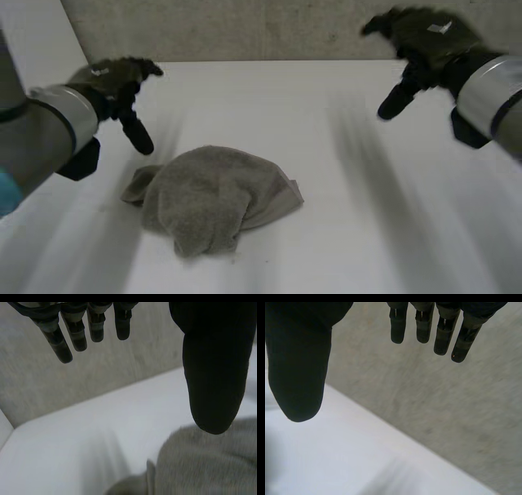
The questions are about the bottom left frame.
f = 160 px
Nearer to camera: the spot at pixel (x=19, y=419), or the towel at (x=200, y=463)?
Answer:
The closer one is the towel at (x=200, y=463).
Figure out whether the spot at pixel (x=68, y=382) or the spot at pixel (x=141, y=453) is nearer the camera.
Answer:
The spot at pixel (x=141, y=453), by the look of it.
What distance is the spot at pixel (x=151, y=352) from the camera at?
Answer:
The depth is 28.3 inches.
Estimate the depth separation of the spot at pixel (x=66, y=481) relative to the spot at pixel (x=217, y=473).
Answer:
Around 2.4 inches, I think.
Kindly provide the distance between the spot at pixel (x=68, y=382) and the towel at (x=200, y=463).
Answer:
About 22.3 inches apart.
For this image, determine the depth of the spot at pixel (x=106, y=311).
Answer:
Roughly 23.6 inches from the viewpoint.
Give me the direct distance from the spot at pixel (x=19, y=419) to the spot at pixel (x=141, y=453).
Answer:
It comes to 22.4 inches.
